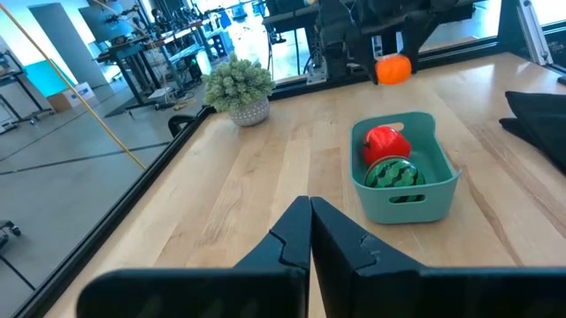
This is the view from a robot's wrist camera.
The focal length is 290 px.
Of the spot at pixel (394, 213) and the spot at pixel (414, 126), the spot at pixel (394, 213) is lower.
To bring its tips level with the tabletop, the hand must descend 17.1 cm.
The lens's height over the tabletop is 24.7 cm.
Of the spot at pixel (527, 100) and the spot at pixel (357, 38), the spot at pixel (357, 38) is higher.
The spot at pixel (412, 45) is 12.3 cm above the tabletop.
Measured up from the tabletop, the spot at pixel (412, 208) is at 2.5 cm.
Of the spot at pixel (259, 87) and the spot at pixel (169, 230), the spot at pixel (259, 87) is higher.
